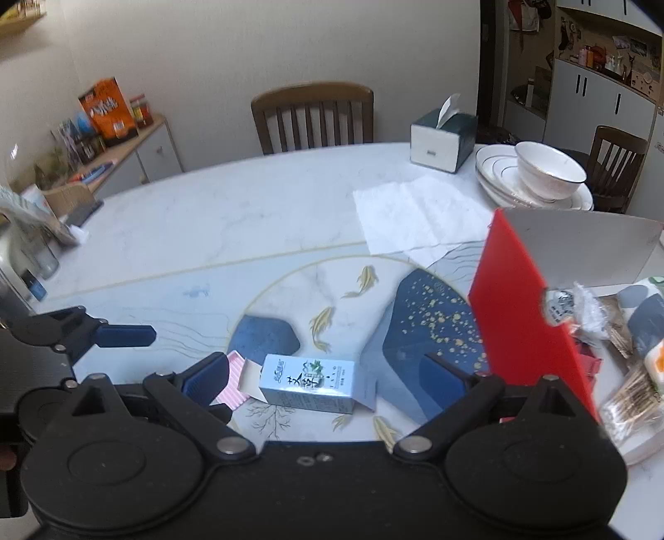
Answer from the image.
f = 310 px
| range the surface at [368, 27] to the open-flapped blue carton at pixel [309, 381] | 117.0 centimetres. |
| farther of the open-flapped blue carton at pixel [309, 381] and the surface at [457, 320] | The surface at [457, 320]. |
| less depth (the surface at [355, 427] vs the surface at [470, 283]) | The surface at [355, 427]. |
| farther object (the surface at [273, 363] | the surface at [368, 27]) | The surface at [368, 27]. |
| the surface at [425, 403] camera range | 22.4 centimetres. |
| the surface at [362, 382] camera distance | 21.9 centimetres. |
